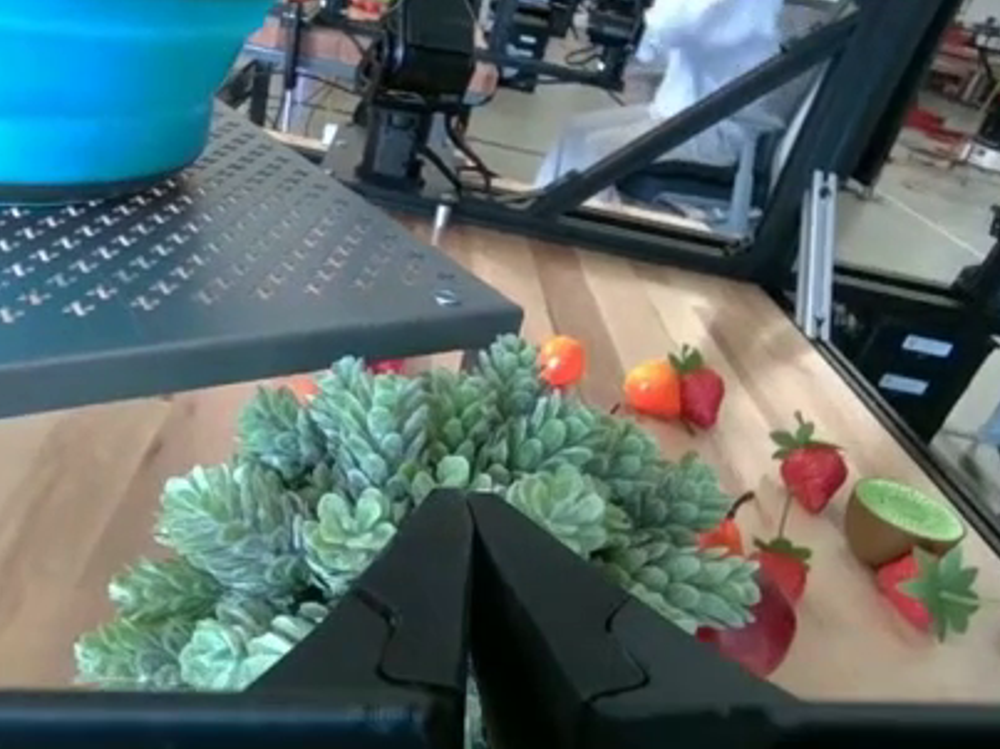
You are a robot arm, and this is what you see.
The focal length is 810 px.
Question: Would tapping the brownish-green kiwi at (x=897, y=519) from the left move it closer to the middle of the image?
A) yes
B) no
Answer: B) no

Question: Suppose the brownish-green kiwi gets nudged to the right in the picture; would it end up more centred?
A) yes
B) no
Answer: B) no

